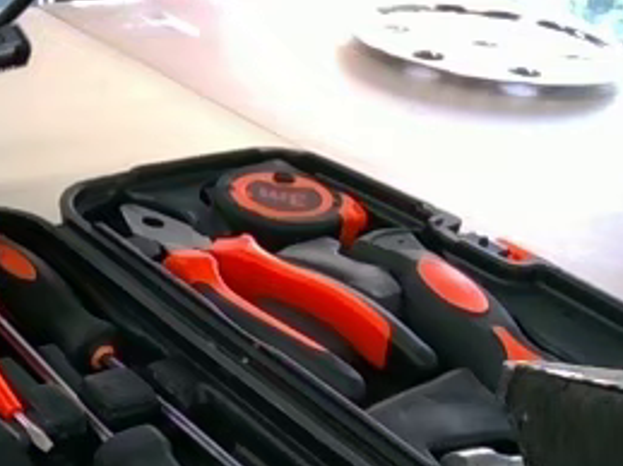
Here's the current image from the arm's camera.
Query: Next: pixel (340, 6) or pixel (6, 320), which is closer to the camera?
Result: pixel (6, 320)
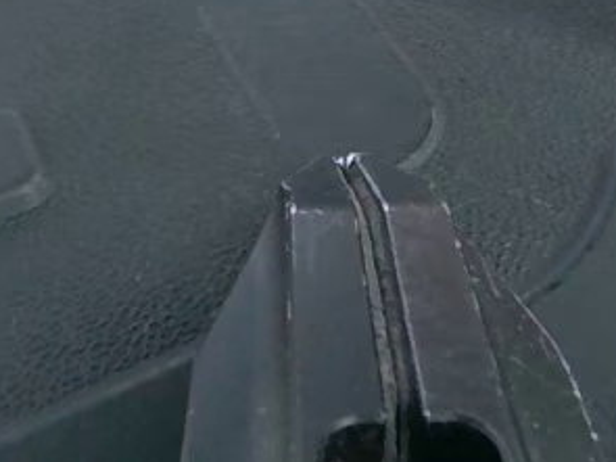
Query: Next: pixel (17, 59) or pixel (533, 368), which is closer to the camera?
Result: pixel (533, 368)
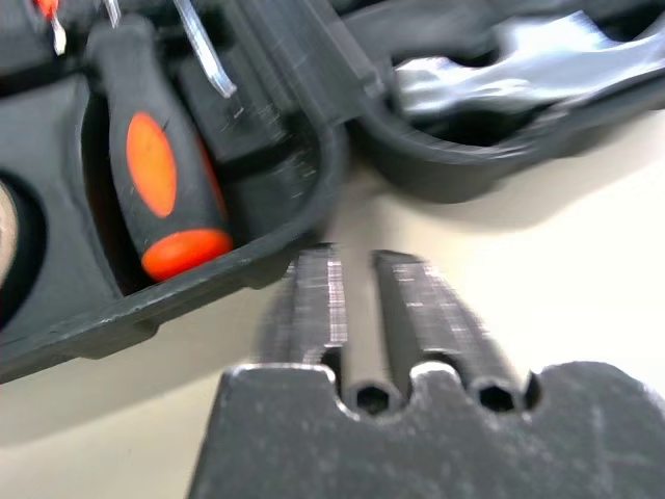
Query: Next: pixel (52, 62) or pixel (558, 133), which is closer to the camera?
Result: pixel (558, 133)
